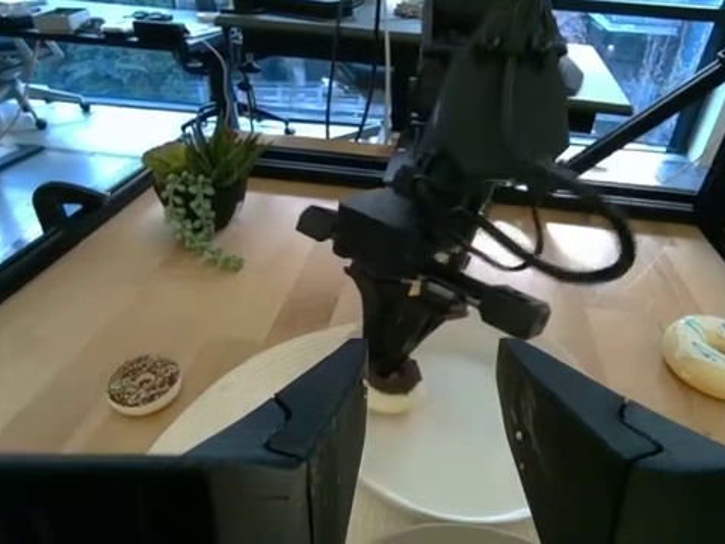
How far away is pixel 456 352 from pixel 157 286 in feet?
0.944

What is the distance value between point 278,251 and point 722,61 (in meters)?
0.526

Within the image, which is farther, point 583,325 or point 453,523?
point 583,325

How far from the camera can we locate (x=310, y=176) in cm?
68.2

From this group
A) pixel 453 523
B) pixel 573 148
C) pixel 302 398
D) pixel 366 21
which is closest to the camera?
pixel 302 398

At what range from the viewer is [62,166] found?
3007mm

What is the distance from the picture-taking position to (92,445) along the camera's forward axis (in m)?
0.327

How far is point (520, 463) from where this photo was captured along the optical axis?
0.091 m

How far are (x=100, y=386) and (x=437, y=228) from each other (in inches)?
10.91

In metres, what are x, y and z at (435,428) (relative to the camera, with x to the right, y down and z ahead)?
(0.051, 0.109, 0.336)

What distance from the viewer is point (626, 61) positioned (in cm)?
320.1

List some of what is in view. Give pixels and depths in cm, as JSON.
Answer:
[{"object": "donut", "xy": [396, 396], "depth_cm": 34.4}]

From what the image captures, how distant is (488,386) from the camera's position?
0.370 m

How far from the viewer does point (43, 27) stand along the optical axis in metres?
1.875

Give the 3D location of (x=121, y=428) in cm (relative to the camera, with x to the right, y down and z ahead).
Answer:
(-16.3, 10.6, 33.8)

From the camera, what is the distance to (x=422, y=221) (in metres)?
0.264

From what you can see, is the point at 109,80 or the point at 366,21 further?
the point at 109,80

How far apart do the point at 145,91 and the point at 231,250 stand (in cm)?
363.5
